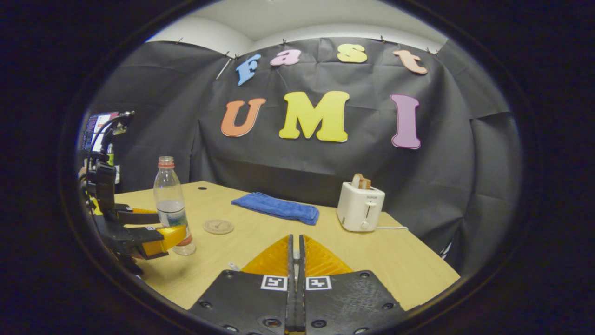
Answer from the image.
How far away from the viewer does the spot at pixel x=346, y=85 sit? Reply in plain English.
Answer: Its depth is about 0.654 meters.
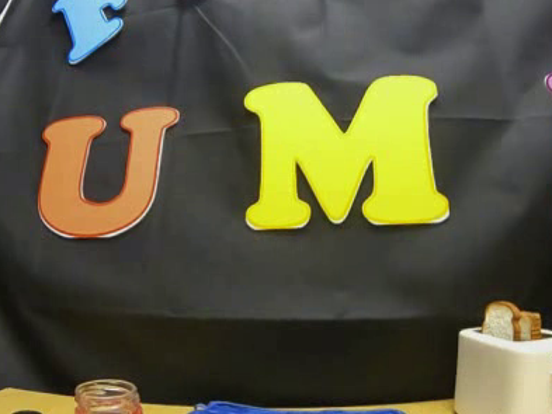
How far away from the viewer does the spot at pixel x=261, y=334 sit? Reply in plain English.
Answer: Its depth is about 0.701 meters.
